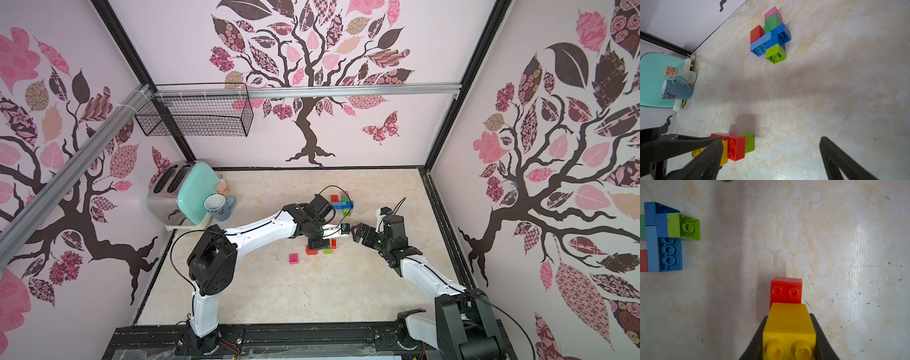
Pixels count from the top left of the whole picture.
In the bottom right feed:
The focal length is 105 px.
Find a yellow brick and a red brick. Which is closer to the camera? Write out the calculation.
Yellow brick: pixel (789, 328), depth ~ 6.8 cm
Red brick: pixel (786, 290), depth ~ 10.1 cm
Comparison: 6.8 < 10.1
Closer to the camera: yellow brick
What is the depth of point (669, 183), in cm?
17.9
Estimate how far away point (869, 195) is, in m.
0.142
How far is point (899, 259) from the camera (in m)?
0.142
